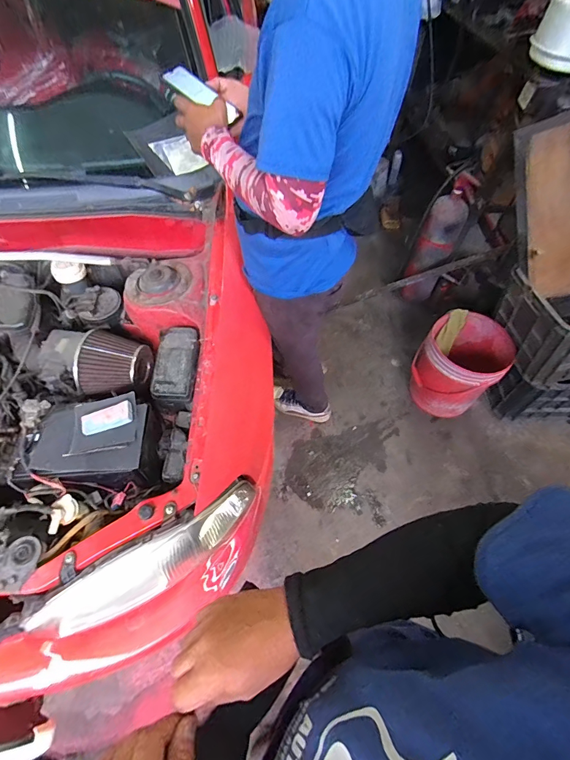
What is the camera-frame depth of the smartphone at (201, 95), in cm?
76.9
